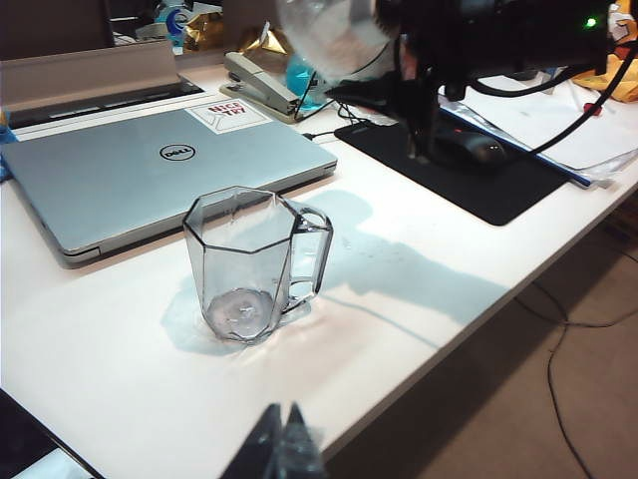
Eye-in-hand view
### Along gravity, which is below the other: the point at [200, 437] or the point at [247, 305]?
The point at [200, 437].

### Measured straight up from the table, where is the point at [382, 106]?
About 166 mm.

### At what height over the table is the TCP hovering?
About 204 mm.

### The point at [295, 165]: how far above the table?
About 21 mm.

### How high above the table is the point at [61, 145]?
About 22 mm.

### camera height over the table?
About 294 mm.

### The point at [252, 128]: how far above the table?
About 22 mm.

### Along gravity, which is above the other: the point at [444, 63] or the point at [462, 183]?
The point at [444, 63].

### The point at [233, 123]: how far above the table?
About 22 mm.

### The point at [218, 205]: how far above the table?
About 93 mm.

